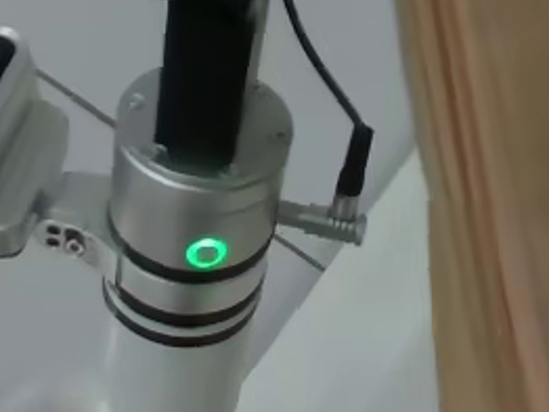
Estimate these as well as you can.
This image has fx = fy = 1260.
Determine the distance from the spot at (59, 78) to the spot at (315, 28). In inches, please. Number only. 6.8
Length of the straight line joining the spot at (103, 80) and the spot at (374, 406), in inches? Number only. 10.9
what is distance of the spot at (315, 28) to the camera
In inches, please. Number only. 33.3
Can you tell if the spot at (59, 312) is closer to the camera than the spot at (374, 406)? No.
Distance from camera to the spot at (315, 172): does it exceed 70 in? No.
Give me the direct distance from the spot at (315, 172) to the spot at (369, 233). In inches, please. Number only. 2.4
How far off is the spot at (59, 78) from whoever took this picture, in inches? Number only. 31.9
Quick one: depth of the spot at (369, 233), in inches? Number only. 33.0
